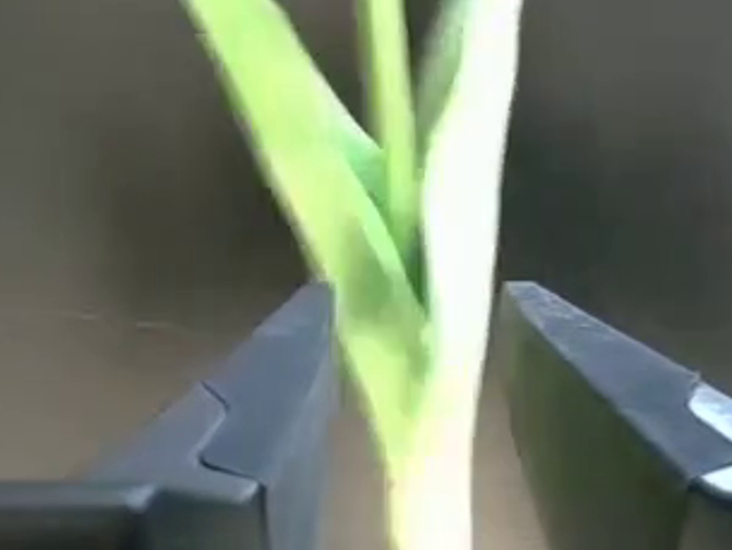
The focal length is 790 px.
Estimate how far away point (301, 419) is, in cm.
7.2
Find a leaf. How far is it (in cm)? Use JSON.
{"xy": [315, 152], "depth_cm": 11.2}
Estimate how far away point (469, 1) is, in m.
0.115
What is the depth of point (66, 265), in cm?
12.8
